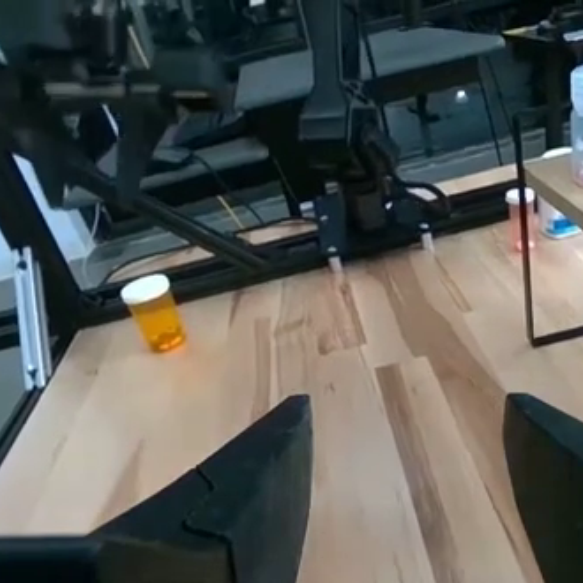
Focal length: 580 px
Edge to edge, the orange bottle located at (x=154, y=313) spans 4.4 centimeters.
Based on the photo, the length of the orange bottle located at (x=154, y=313) is estimated at 7.7 centimeters.
In this image, the depth of the orange bottle located at (x=154, y=313) is roughly 56.0 centimeters.
